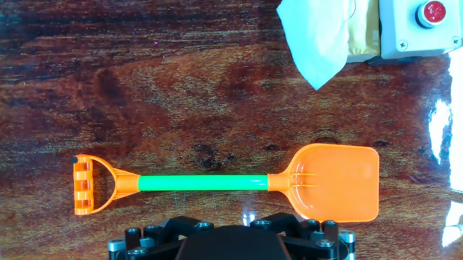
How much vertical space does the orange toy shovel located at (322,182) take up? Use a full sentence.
As it sits, the orange toy shovel located at (322,182) is 0.033 m tall.

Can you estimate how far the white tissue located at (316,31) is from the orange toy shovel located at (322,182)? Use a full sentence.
The estimated distance from the white tissue located at (316,31) to the orange toy shovel located at (322,182) is 0.190 m.

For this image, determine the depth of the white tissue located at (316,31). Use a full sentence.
Seen from the camera, the white tissue located at (316,31) lies at a depth of 0.383 m.

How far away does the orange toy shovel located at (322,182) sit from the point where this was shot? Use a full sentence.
Measured from the camera, the orange toy shovel located at (322,182) is 0.428 m away.

